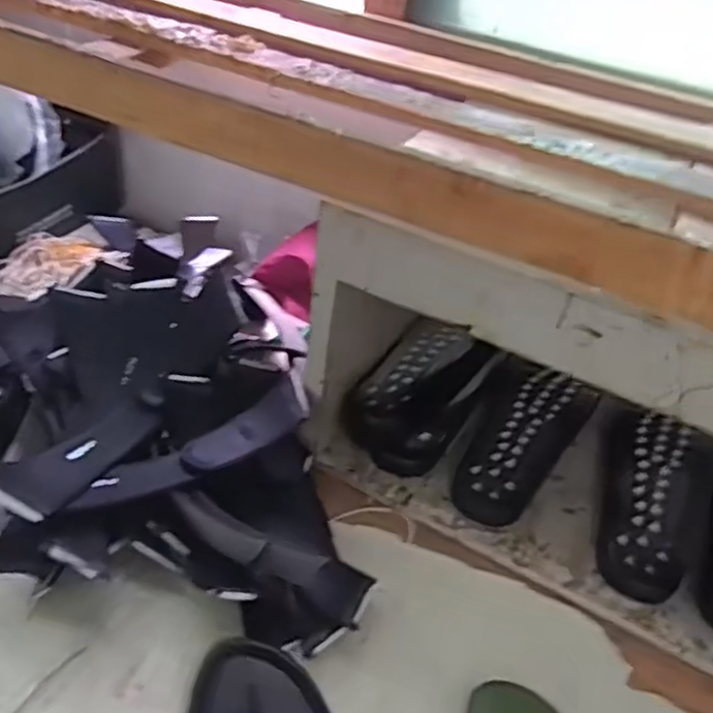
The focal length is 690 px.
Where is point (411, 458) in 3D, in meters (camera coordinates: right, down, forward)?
(0.051, 0.094, 0.642)

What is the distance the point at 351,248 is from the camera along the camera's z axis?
0.503 meters

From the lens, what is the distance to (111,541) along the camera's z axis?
1.691 feet

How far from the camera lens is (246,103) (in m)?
0.440

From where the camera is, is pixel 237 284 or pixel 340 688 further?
pixel 237 284

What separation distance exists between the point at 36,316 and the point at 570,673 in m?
0.528

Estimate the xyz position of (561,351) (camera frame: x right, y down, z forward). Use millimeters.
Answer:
(137, -3, 466)

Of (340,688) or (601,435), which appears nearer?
(340,688)

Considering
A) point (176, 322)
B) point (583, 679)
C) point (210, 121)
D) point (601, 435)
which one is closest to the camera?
point (210, 121)

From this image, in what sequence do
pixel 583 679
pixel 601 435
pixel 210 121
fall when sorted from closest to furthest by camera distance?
pixel 210 121 → pixel 583 679 → pixel 601 435

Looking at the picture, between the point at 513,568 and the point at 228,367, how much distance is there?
302mm

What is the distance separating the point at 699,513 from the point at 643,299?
1.113 ft

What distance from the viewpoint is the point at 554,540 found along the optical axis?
616mm

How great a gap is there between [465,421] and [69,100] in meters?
0.460

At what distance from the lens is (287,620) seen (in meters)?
0.528

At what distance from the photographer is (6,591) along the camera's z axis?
53.1 centimetres

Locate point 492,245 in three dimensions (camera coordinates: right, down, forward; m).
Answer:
(0.082, -0.067, 0.419)

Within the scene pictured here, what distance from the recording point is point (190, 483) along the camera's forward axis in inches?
21.61

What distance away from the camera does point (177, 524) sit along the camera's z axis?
537 millimetres

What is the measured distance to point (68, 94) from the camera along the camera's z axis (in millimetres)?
508

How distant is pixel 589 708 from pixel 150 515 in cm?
35.2

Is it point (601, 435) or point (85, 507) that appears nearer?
point (85, 507)

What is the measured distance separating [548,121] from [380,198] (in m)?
0.154
